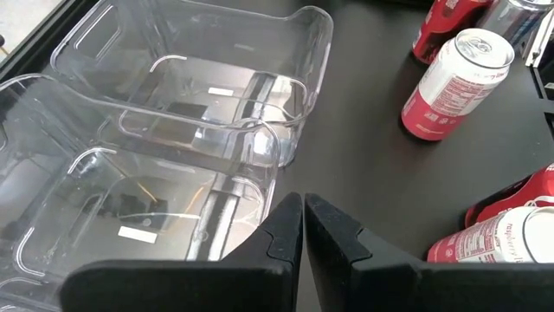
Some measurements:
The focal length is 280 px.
gap fingertips the raspberry can located at (468, 69):
25.1 centimetres
tool tip to the red cola can located at (454, 14):
39.0 centimetres
fingers-to-pinkish can located at (511, 238) vertical offset, gripper frame:
down: 5.8 centimetres
